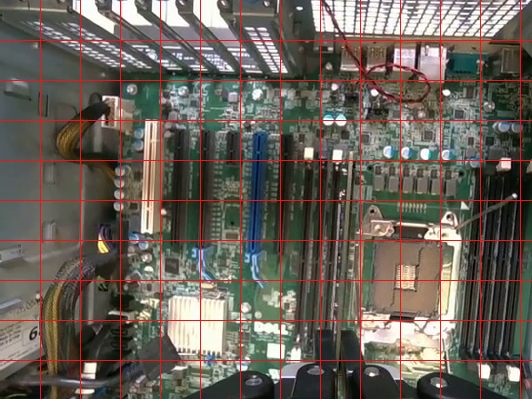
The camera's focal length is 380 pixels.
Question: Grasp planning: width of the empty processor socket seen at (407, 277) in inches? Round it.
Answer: ~2 inches

